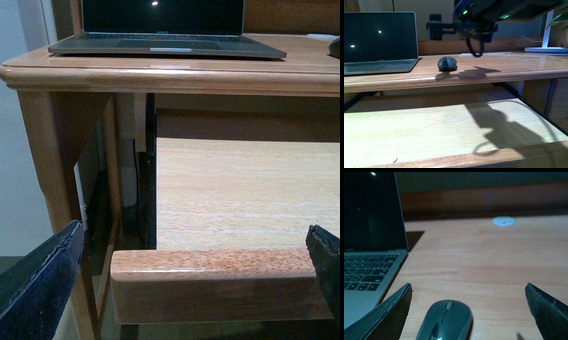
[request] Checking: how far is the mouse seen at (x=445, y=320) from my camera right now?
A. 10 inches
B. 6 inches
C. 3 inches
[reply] B
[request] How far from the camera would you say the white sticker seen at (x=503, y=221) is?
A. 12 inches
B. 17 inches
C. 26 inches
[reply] B
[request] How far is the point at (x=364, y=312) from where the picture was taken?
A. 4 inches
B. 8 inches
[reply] B
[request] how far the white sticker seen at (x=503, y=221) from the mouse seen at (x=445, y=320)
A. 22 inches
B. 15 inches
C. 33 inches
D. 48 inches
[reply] B
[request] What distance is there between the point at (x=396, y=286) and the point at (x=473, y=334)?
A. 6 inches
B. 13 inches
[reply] A
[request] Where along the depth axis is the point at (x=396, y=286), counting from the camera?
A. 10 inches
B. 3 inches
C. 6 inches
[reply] A
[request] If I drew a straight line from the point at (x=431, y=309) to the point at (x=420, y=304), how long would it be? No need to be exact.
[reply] 2 inches.
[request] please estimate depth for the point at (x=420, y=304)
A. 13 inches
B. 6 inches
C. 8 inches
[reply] C
